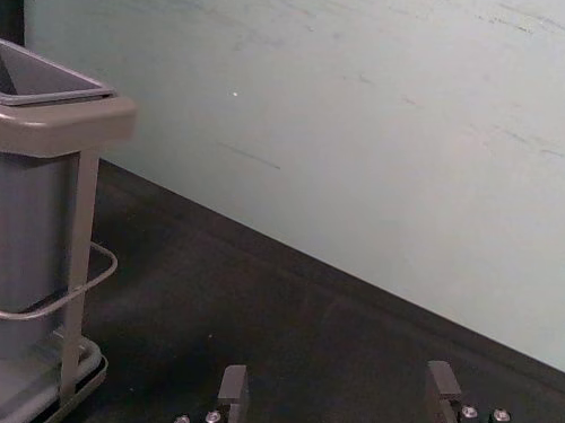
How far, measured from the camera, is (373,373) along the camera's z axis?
1.042ft

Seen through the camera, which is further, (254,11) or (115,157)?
(115,157)

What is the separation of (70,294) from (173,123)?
2.045 feet

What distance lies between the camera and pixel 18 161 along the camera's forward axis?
153 millimetres

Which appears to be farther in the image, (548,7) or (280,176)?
(280,176)

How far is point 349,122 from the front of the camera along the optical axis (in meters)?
0.671

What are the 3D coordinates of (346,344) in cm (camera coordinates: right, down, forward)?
(4.9, 10.2, 33.6)

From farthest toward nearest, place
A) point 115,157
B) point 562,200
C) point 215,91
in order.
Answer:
point 115,157 → point 215,91 → point 562,200

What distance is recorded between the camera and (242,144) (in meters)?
0.748

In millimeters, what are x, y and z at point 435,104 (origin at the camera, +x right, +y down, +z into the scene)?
(217, -152, 619)

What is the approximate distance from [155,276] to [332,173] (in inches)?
16.58

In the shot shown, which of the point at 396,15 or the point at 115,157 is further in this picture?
the point at 115,157

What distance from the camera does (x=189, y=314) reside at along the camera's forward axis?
319 millimetres

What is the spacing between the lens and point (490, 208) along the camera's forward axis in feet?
2.090

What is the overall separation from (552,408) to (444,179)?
37.4cm

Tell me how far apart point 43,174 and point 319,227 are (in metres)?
0.605

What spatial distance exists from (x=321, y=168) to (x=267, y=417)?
0.491 m

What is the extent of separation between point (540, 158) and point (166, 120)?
1.947 ft

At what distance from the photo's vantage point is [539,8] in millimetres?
538

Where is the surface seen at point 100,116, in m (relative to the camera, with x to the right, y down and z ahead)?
(-0.063, -0.033, 0.158)

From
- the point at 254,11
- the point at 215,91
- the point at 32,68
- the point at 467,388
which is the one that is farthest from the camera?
the point at 215,91

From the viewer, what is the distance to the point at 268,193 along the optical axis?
76.2 cm

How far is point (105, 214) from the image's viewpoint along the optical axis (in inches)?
15.45
